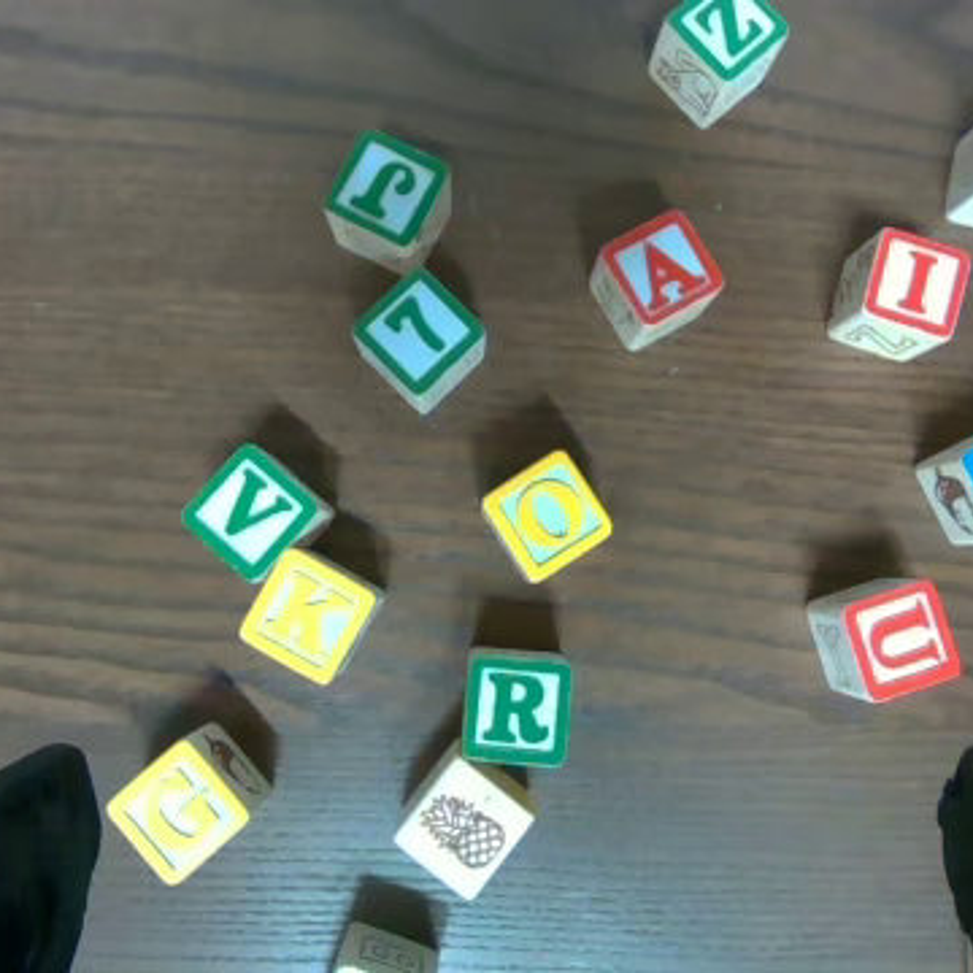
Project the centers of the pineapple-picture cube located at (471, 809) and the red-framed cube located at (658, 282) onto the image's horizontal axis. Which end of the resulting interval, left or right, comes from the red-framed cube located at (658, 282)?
right
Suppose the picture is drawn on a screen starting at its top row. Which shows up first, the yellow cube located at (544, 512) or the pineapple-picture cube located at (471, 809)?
the yellow cube
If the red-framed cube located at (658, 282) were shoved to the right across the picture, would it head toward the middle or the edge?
the edge
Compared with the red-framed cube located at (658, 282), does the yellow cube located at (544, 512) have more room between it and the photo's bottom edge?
no
